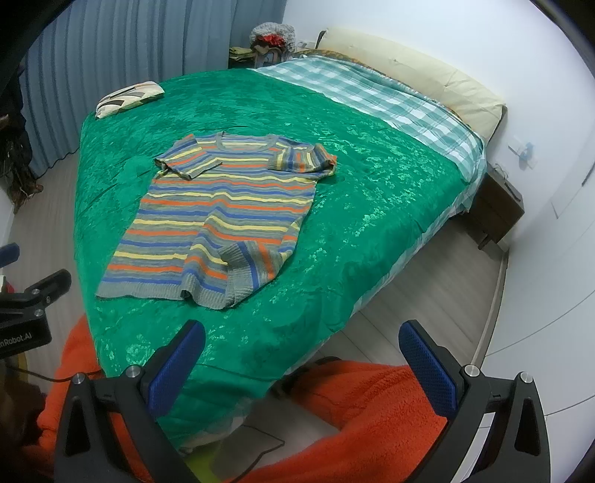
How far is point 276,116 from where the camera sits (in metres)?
0.728

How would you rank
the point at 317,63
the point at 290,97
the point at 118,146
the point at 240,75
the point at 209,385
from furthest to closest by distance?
the point at 317,63 → the point at 240,75 → the point at 290,97 → the point at 118,146 → the point at 209,385

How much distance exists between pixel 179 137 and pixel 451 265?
4.689 ft

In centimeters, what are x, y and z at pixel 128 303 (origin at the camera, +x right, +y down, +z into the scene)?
(-25.9, 7.3, 26.6)

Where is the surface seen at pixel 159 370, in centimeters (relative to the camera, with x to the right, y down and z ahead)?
(-5.8, 4.7, 7.1)

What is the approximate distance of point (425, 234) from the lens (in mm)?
552

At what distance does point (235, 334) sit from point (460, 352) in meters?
1.054

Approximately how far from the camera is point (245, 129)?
627 millimetres

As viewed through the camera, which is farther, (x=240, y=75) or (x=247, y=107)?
(x=240, y=75)

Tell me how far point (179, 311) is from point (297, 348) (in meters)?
0.174

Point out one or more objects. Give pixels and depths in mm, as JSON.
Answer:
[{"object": "green bedspread", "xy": [372, 193], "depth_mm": 502}]

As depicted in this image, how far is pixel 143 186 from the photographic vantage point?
418mm

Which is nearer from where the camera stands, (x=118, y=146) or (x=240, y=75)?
(x=118, y=146)

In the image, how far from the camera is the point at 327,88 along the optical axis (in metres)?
1.179

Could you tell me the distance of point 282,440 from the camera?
58.5 cm

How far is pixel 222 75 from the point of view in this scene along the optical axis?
1.125 m

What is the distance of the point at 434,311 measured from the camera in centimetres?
92.8

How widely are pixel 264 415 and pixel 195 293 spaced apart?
601 mm
